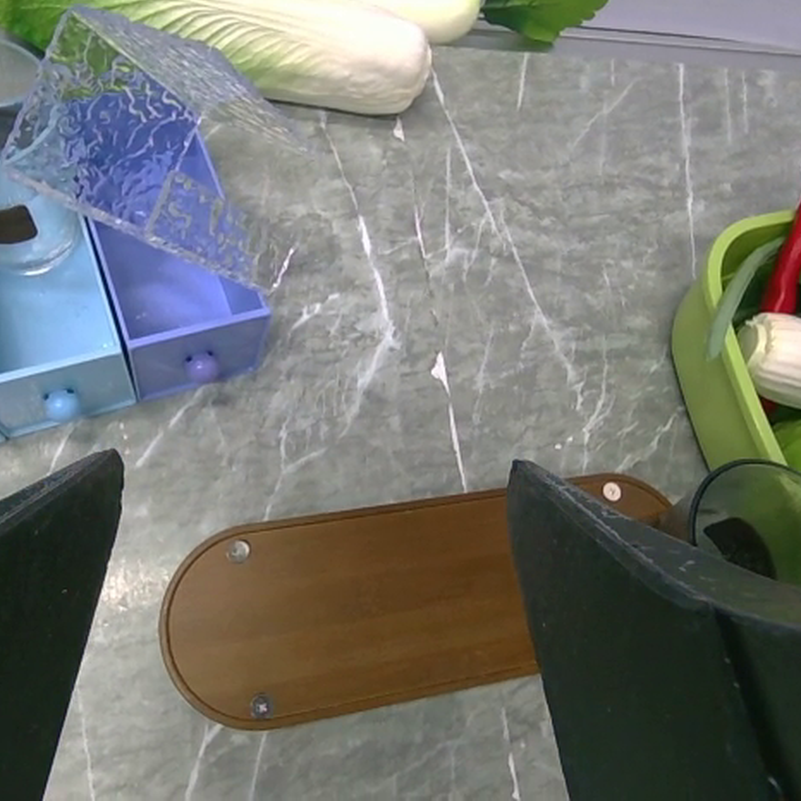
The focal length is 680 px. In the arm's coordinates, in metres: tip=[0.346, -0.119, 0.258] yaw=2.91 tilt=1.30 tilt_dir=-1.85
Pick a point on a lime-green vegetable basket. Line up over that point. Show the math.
Lime-green vegetable basket: at (729, 421)
Where the gripper would land: (247, 594)
Gap right in the image ≈ 0.279 m
Gap up in the image ≈ 0.107 m
Image right, in the arm's axes = (cos(yaw), sin(yaw)) = (cos(2.91), sin(2.91)) = (-0.973, 0.230)
Image up, in the arm's axes = (-sin(yaw), cos(yaw)) = (-0.230, -0.973)
Move = gap right × image right + gap up × image up = 0.279 × (-0.973, 0.230) + 0.107 × (-0.230, -0.973) = (-0.296, -0.040) m
Target = tip + move = (0.346, -0.119) + (-0.296, -0.040) = (0.050, -0.159) m
Distance to move = √((-0.296)² + (-0.040)²) = 0.299 m
Already lined up (within 0.02 m)? 0.299 ≥ 0.02, so no
